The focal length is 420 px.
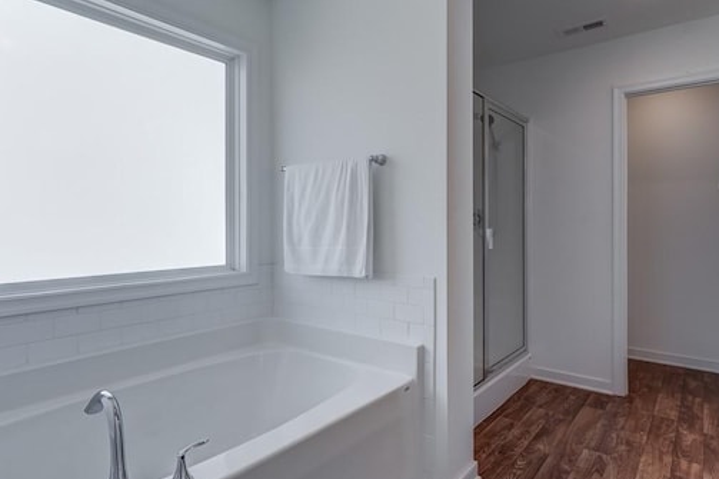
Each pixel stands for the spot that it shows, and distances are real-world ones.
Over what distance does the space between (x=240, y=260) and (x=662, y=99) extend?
350cm

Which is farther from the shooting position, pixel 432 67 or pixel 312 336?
pixel 312 336

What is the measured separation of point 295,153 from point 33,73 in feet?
3.64

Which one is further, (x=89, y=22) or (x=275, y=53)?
(x=275, y=53)

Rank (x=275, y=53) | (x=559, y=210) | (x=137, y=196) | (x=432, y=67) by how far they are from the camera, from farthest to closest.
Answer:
(x=559, y=210), (x=275, y=53), (x=137, y=196), (x=432, y=67)

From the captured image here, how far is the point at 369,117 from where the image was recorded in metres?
1.95

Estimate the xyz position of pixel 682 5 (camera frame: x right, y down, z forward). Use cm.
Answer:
(188, -136, 226)

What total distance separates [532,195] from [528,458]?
72.9 inches

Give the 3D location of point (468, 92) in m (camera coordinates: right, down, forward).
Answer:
(0.49, -0.66, 1.82)

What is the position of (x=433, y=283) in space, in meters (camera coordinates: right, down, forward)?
(0.32, 0.19, 1.75)

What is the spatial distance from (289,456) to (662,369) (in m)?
3.26

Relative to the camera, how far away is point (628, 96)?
2.70m

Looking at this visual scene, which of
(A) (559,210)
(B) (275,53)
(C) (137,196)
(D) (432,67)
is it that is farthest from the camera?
(A) (559,210)

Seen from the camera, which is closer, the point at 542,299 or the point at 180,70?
the point at 180,70

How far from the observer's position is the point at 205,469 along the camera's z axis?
45.4 inches

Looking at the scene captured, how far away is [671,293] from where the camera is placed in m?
3.24

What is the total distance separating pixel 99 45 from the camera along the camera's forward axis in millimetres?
1883

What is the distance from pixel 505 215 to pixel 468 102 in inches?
49.3

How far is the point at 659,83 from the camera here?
8.37 ft

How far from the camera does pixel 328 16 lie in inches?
83.6

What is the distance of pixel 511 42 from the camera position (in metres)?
2.82

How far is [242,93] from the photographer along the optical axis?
92.3 inches

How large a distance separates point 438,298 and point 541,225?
174 cm
